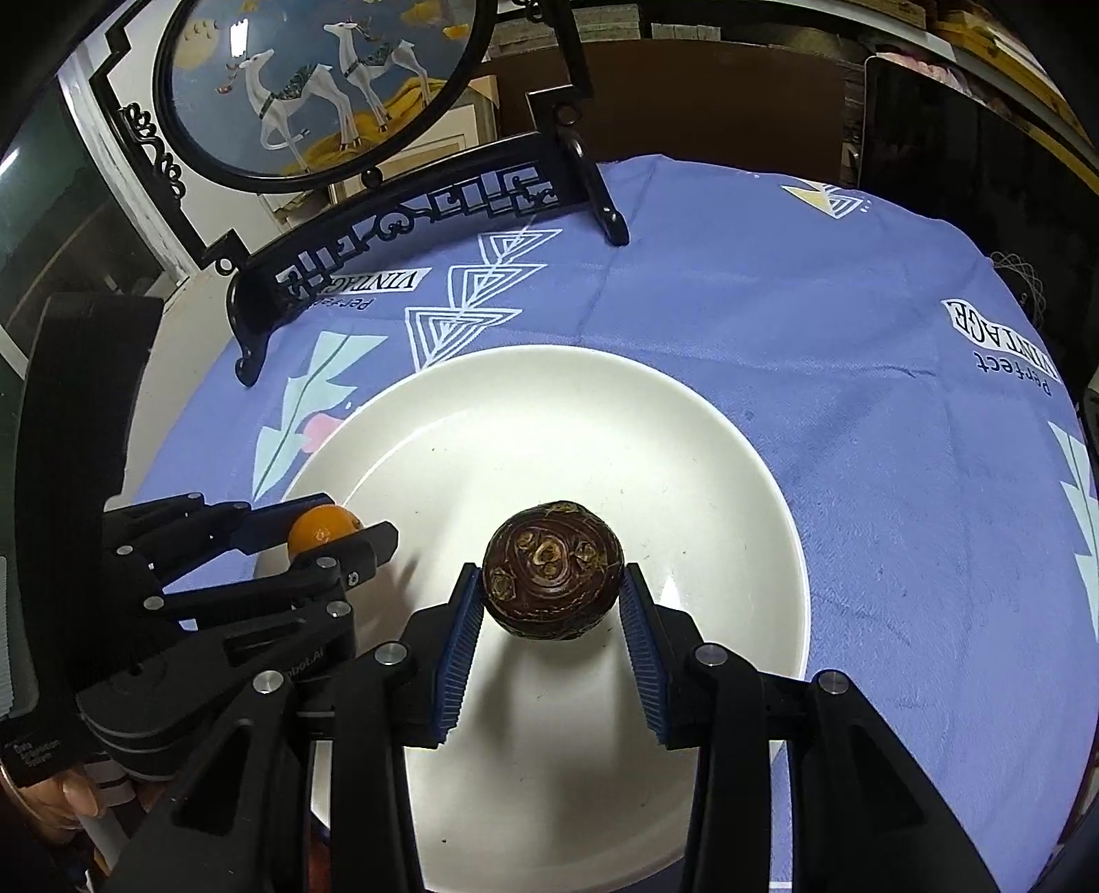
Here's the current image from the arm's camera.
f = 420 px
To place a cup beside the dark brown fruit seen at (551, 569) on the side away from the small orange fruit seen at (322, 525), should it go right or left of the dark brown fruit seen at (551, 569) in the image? right
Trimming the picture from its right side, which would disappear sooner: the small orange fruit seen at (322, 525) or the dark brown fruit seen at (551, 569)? the dark brown fruit
